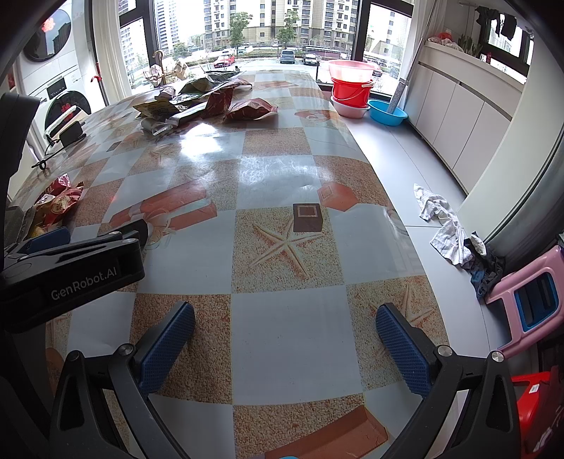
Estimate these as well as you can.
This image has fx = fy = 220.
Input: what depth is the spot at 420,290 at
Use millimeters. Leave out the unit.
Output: 117
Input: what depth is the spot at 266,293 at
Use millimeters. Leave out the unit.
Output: 117
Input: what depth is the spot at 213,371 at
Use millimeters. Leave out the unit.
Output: 92
